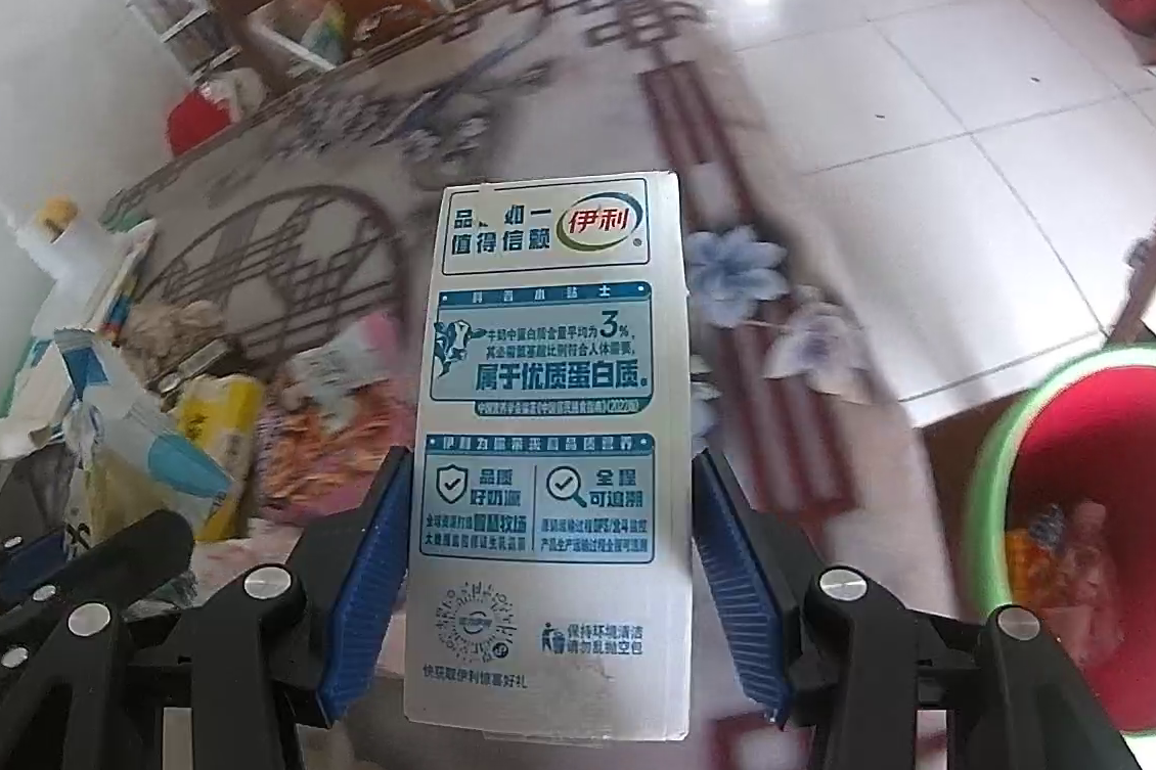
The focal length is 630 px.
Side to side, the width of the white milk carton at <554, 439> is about 5.0 centimeters.
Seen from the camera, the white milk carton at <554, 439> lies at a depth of 10.9 centimeters.
